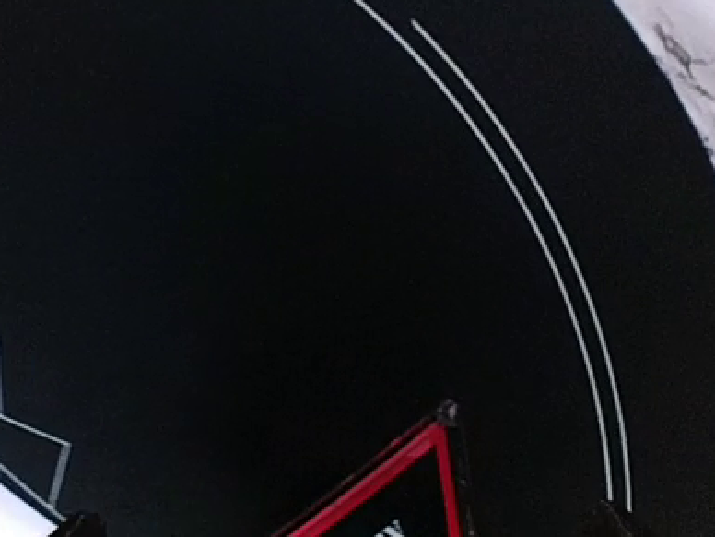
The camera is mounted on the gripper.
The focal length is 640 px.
distance from the surface at column 172, row 0 to the surface at column 148, row 181, in centimetres? No need to be exact.
My estimate is 4 cm.
What's the distance from my viewpoint to the surface at column 80, row 441, in centimetres? No need to be exact.
Roughly 13 cm.
Does the surface at column 216, row 513 lie beyond 23 cm of the camera? Write 1 for yes and 0 for no.
0
Please report the distance between the lens and the surface at column 196, row 39. I need it in centimetres. No need to be exact.
Somewhere near 13 cm.
